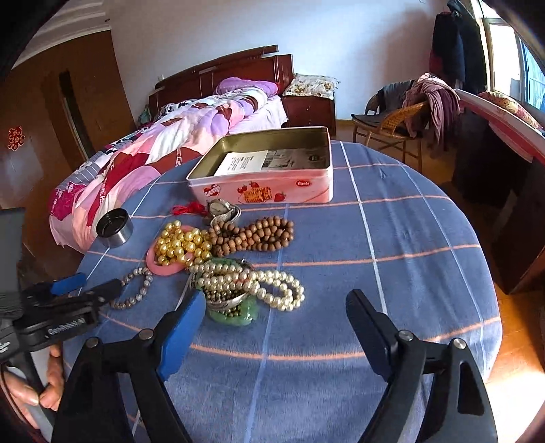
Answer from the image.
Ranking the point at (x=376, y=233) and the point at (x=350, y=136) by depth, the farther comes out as the point at (x=350, y=136).
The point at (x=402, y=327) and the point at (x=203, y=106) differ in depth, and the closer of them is the point at (x=402, y=327).
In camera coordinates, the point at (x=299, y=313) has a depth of 0.16 m.
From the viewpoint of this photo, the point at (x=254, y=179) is 0.25 m away.
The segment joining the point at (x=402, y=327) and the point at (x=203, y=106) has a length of 1.92 m.
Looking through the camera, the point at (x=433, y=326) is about 0.12 m away.
